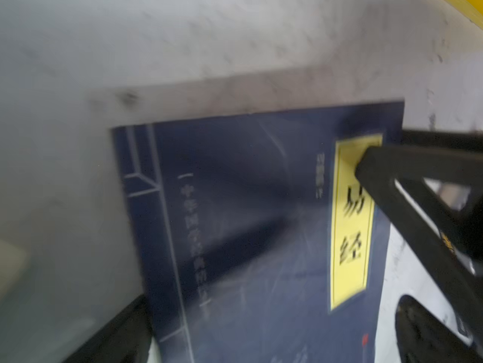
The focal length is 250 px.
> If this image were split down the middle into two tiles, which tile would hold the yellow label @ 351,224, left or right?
right
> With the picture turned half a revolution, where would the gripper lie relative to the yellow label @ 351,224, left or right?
right
